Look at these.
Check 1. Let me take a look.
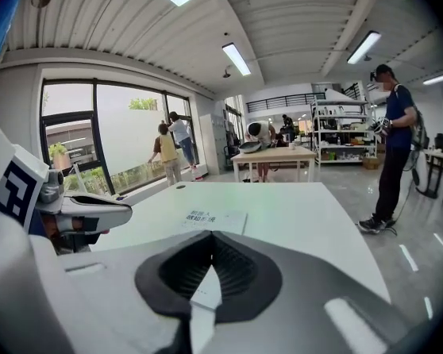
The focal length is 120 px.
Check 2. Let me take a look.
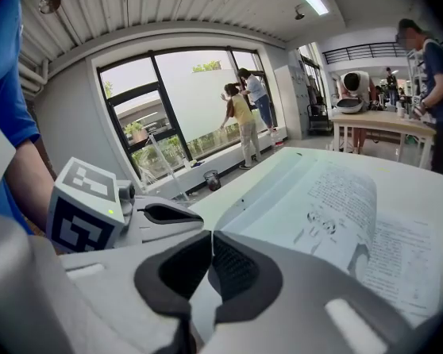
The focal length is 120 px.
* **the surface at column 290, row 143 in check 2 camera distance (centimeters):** 273
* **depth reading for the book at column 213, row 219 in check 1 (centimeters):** 35
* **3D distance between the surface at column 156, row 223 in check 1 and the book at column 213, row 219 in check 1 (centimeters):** 19
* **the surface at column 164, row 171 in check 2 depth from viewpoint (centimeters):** 195
